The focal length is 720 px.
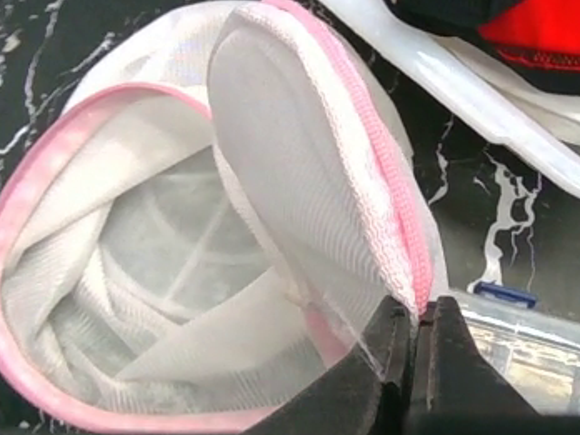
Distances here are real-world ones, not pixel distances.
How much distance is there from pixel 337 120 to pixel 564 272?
24.6 centimetres

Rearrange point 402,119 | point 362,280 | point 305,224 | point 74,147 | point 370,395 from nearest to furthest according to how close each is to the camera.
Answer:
point 370,395 → point 362,280 → point 305,224 → point 74,147 → point 402,119

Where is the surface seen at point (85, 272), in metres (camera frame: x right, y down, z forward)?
(-0.087, 0.024, 0.345)

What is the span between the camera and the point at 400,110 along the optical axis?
373 millimetres

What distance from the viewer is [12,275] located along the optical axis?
33.2 centimetres

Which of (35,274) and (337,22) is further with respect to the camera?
(337,22)

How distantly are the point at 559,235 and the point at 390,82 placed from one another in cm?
11.8

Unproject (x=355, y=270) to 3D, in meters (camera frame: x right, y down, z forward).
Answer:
(0.014, 0.011, 0.147)

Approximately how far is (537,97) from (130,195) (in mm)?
186

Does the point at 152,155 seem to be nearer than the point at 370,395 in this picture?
No

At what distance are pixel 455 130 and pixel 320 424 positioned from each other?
0.306 m

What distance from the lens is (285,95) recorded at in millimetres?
159

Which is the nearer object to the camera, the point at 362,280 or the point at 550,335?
the point at 362,280

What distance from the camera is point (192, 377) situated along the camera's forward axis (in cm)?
32.5

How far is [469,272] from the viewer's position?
350mm

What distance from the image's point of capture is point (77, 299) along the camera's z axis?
1.136 ft

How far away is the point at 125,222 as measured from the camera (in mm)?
350

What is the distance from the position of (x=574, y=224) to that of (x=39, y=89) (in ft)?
0.906

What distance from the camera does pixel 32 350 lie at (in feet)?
1.109

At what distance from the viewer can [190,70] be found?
12.15 inches

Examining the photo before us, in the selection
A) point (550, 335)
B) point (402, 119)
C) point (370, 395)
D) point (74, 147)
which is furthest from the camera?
point (402, 119)

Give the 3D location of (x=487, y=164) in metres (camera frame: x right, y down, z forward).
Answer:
(0.101, -0.028, 0.362)

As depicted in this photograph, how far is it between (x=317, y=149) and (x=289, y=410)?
0.073 metres
